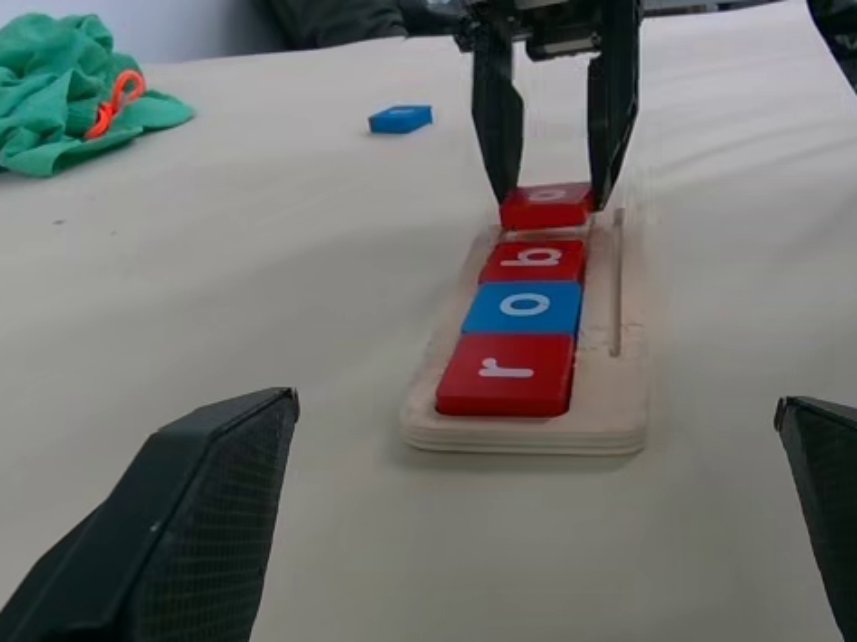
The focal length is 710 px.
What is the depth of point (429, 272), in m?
0.25
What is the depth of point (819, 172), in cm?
29.7
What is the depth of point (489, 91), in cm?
25.4
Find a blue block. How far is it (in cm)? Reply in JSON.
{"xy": [400, 116], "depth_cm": 41.1}
